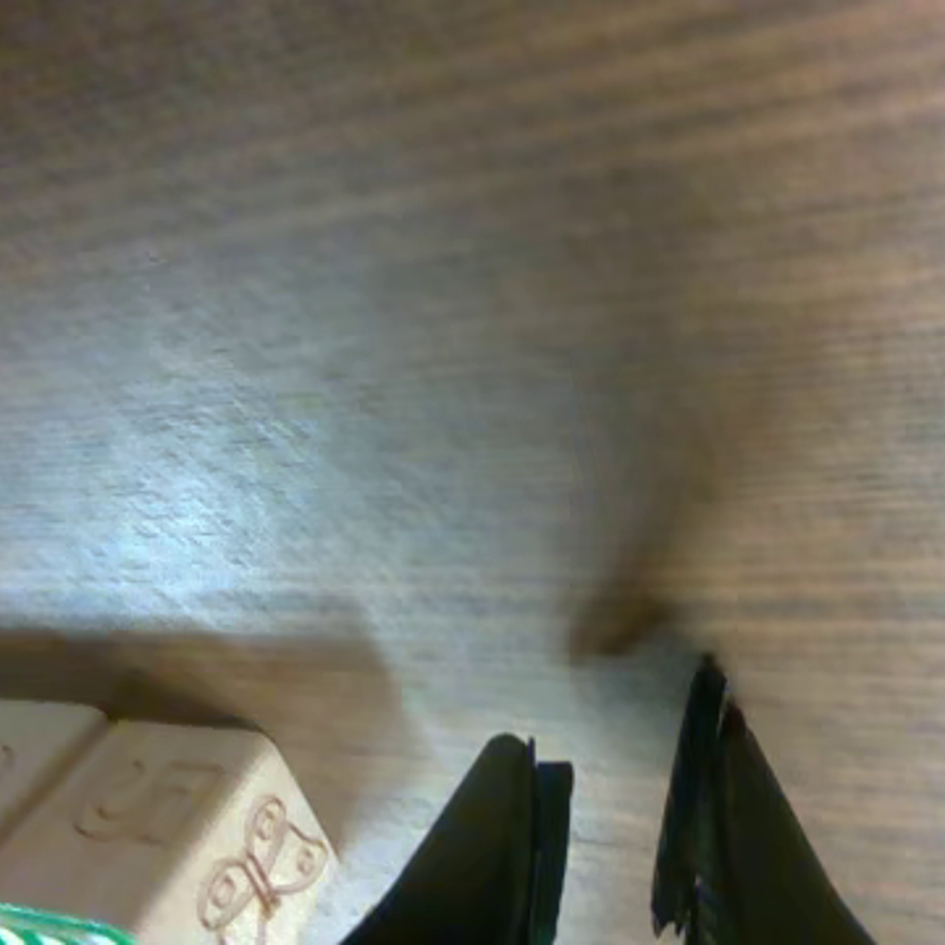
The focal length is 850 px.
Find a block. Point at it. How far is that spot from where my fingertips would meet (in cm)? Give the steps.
Where the fingertips would meet: at (560, 782), depth ≈ 9.5 cm
Block: at (169, 849), depth ≈ 10.9 cm
Forward = object depth - fingertip depth = 10.9 - 9.5 = 1.4 cm
Right of the fingertips ≈ -5.0 cm
Down from the fingertips ≈ 1.4 cm
Distance = √(forward² + right² + down²) = √(1.4² + (-5.0)² + 1.4²) = 5.4 cm
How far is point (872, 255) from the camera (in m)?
0.066
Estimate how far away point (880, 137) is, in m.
0.062
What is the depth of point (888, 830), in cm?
9.8
